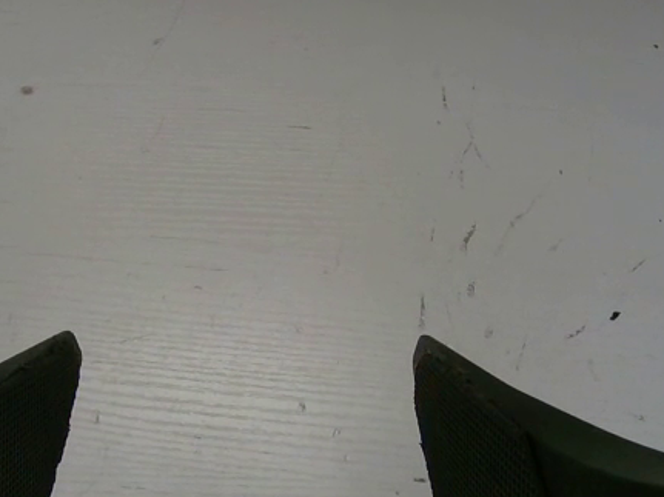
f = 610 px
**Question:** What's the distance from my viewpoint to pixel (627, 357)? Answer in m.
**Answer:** 0.259 m

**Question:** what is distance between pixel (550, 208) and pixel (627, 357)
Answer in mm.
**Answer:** 75 mm

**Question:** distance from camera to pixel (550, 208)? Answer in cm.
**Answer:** 29.2 cm

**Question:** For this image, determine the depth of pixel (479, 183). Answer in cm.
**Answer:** 29.5 cm

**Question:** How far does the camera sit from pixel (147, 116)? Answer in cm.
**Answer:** 30.0 cm

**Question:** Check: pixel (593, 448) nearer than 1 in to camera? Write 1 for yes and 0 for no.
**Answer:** 0

